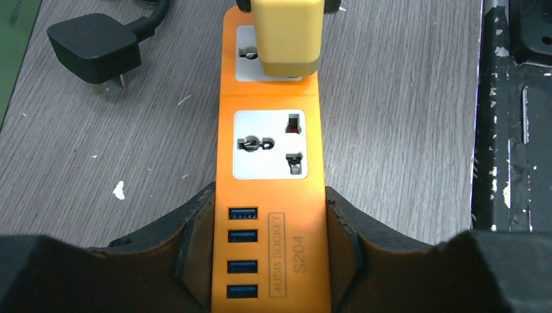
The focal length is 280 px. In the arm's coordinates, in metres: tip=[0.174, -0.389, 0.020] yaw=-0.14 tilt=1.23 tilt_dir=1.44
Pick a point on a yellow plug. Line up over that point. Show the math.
Yellow plug: at (288, 19)
Spot straight below the gripper: (271, 192)
Offset right in the picture ≈ 0.009 m
Offset up in the picture ≈ 0.047 m
Picture right, in the arm's axes = (cos(yaw), sin(yaw)) = (cos(-0.14), sin(-0.14)) = (0.990, -0.140)
Picture up, in the arm's axes = (-sin(yaw), cos(yaw)) = (0.140, 0.990)
Move = offset right · picture right + offset up · picture up = 0.009 · (0.990, -0.140) + 0.047 · (0.140, 0.990) = (0.015, 0.045) m
Target = tip + move = (0.174, -0.389) + (0.015, 0.045) = (0.189, -0.344) m
Length of the move = √(0.015² + 0.045²) = 0.047 m
Lined up to begin with (within 0.02 m)? 0.047 ≥ 0.02, so no
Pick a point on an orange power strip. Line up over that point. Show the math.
Orange power strip: at (271, 265)
Spot straight below the gripper: (271, 192)
Offset right in the picture ≈ 0.001 m
Offset up in the picture ≈ -0.036 m
Picture right, in the arm's axes = (cos(yaw), sin(yaw)) = (cos(-0.14), sin(-0.14)) = (0.990, -0.140)
Picture up, in the arm's axes = (-sin(yaw), cos(yaw)) = (0.140, 0.990)
Move = offset right · picture right + offset up · picture up = 0.001 · (0.990, -0.140) + (-0.036) · (0.140, 0.990) = (-0.004, -0.036) m
Target = tip + move = (0.174, -0.389) + (-0.004, -0.036) = (0.170, -0.425) m
Length of the move = √((-0.004)² + (-0.036)²) = 0.036 m
Lined up to begin with (within 0.02 m)? 0.036 ≥ 0.02, so no
